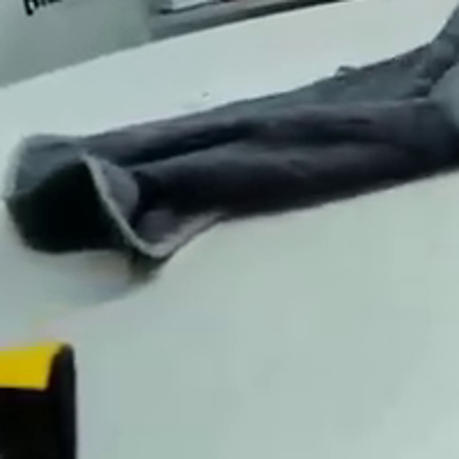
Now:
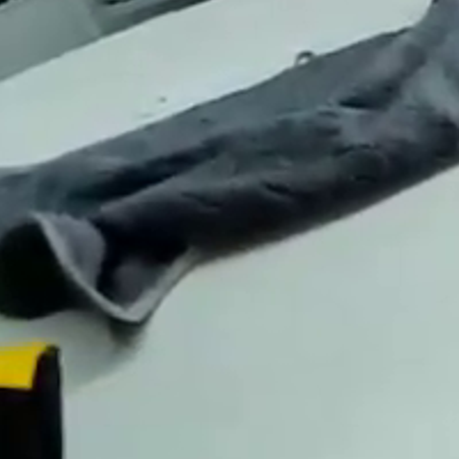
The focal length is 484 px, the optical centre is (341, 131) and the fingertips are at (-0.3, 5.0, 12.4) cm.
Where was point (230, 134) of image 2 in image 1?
[263, 117]
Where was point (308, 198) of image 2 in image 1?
[330, 178]
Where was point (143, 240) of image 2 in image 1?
[174, 194]
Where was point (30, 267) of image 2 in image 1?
[71, 201]
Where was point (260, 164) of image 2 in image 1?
[288, 145]
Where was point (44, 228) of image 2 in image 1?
[90, 167]
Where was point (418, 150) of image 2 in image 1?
[439, 148]
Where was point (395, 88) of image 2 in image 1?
[423, 88]
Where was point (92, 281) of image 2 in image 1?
[125, 215]
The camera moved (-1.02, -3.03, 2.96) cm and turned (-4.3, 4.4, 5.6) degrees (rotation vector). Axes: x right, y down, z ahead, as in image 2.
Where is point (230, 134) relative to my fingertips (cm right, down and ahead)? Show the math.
In image 1: (263, 117)
Lens distortion: small
Corrected for the turn = (263, 117) rotated by (4.3, -4.4, -5.6) degrees = (221, 90)
Disparity in y = 90 - 134 = -44 px
Pixels from centre = 90 - 131 = -41 px
Depth = (focal length * move down - pixels from centre * move ahead) / disparity = (484 * (-3.03) - (-41) * 2.96) / (-44) = (-1466.52 - (-121.36)) / (-44) = -1345.16 / (-44) = 30.6 cm
Right of the camera ≈ -7.2 cm
Down from the camera ≈ 0.2 cm
From the fingertips = (right, down, depth) - fingertips = (-7.2, 0.2, 30.6) - (-0.3, 5.0, 12.4) = (-6.9, -4.8, 18.2) cm
Would closing now pinch that exact spot? no
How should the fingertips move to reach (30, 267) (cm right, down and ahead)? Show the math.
In image 1: (71, 201)
Lens distortion: too large to triangulate
Depth by eye ≈ 22.5 cm
Right of the camera ≈ -17.6 cm
Down from the camera ≈ 7.7 cm
From the fingertips = (right, down, depth) - fingertips = (-17.6, 7.7, 22.5) - (-0.3, 5.0, 12.4) = (-17.3, 2.7, 10.1) cm
Would closing now pinch that exact spot? no
